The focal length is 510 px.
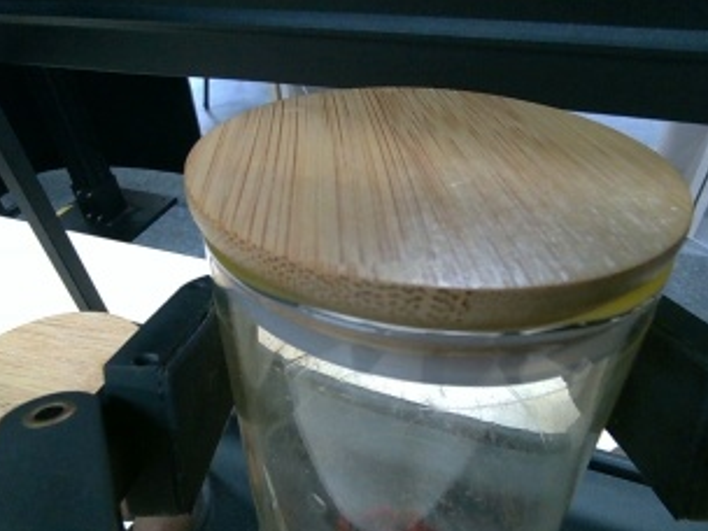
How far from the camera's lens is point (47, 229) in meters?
0.253

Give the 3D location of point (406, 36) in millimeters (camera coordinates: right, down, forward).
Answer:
(13, -58, 128)

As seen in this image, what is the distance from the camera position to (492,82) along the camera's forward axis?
0.128 metres

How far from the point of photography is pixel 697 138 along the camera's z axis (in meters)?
1.313

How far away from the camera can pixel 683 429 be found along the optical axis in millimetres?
70

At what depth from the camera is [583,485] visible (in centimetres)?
20.6

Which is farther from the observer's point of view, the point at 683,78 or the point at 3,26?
the point at 3,26

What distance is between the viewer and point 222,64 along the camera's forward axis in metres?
0.154

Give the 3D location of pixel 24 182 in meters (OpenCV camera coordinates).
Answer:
(-0.153, -0.038, 0.237)

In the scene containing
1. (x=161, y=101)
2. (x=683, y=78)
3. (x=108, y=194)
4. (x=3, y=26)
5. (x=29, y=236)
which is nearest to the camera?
(x=683, y=78)

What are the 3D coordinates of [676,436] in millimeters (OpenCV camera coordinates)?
(46, 25, 71)

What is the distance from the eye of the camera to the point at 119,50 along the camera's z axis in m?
0.164

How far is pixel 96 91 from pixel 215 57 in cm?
137.3

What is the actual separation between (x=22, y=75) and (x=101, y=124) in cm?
20.3

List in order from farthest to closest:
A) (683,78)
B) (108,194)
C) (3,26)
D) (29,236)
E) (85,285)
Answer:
(108,194)
(29,236)
(85,285)
(3,26)
(683,78)

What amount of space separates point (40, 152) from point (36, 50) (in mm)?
1398

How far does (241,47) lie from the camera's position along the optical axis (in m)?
0.148

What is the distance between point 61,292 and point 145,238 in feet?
3.946

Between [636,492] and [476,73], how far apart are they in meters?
0.182

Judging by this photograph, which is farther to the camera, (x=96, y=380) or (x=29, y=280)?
(x=29, y=280)

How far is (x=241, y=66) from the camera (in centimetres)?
15.2

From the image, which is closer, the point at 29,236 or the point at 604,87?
the point at 604,87

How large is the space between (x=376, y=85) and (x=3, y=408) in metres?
0.141
